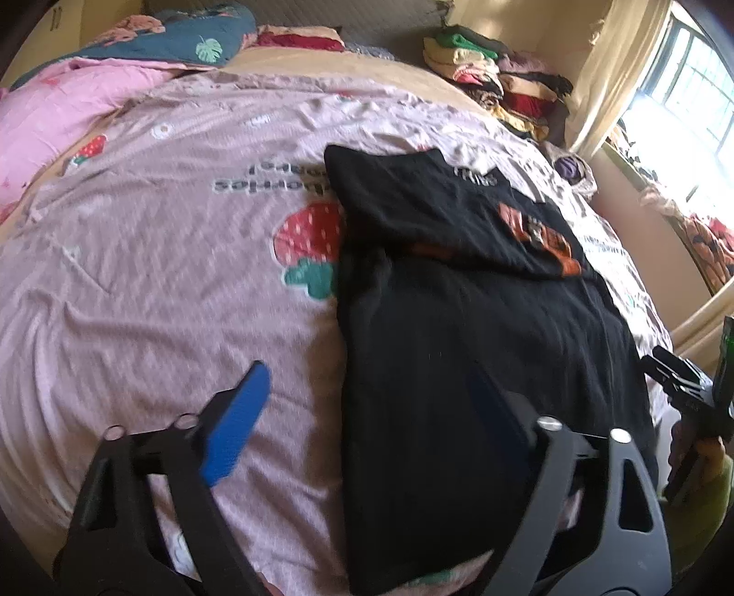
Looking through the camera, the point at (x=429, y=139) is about 46.3 cm away.
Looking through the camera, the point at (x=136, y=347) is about 13.5 cm away.
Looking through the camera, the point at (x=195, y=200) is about 22.7 cm away.
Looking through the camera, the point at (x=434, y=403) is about 16.6 cm away.
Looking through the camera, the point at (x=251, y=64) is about 67.4 cm away.
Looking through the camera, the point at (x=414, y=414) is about 15.9 cm away.
